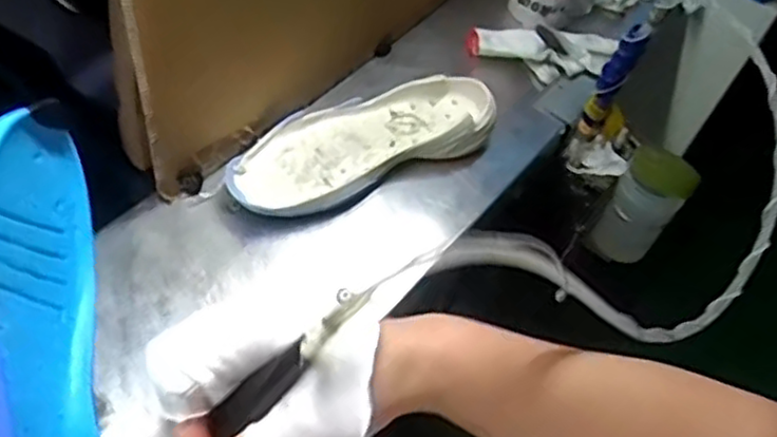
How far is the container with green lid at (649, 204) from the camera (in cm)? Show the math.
Endpoints: (673, 153), (609, 261)
True span ≈ 14.5 cm
Span in the image = √((673 - 609)² + (261 - 153)²) = 126 px
Focal length ≈ 750 px
Distance from the camera = focal length × true span / span in the image = 750 × 14.5 / 126 = 86.3 cm
